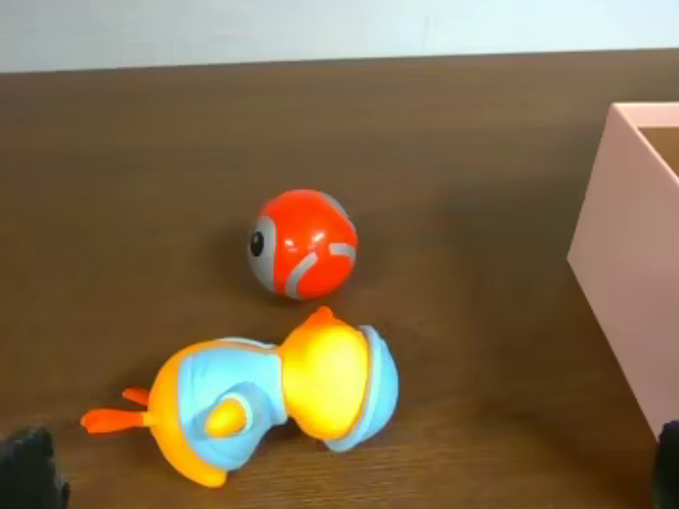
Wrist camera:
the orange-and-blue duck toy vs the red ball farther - the red ball
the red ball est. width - 0.054 metres
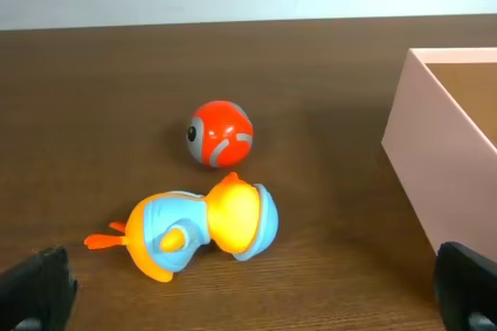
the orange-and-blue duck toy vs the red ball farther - the red ball
